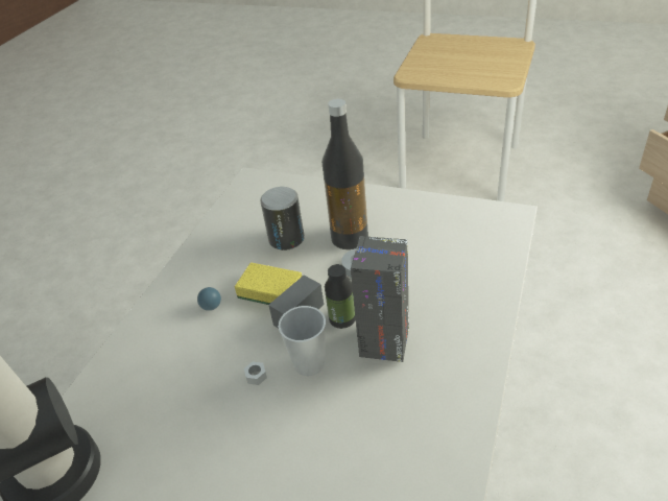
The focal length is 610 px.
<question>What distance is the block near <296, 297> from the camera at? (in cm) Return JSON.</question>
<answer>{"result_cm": 104.7}</answer>
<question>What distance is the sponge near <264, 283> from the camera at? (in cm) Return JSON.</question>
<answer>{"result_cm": 111.3}</answer>
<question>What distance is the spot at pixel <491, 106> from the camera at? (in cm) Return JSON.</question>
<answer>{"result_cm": 281.0}</answer>
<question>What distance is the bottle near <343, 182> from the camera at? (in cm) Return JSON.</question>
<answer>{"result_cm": 109.9}</answer>
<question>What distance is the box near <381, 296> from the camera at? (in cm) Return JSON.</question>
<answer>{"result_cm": 89.7}</answer>
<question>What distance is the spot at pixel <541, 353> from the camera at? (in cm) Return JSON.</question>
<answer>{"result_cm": 174.5}</answer>
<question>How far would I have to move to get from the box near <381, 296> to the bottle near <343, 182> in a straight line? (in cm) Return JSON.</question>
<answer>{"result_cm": 28.4}</answer>
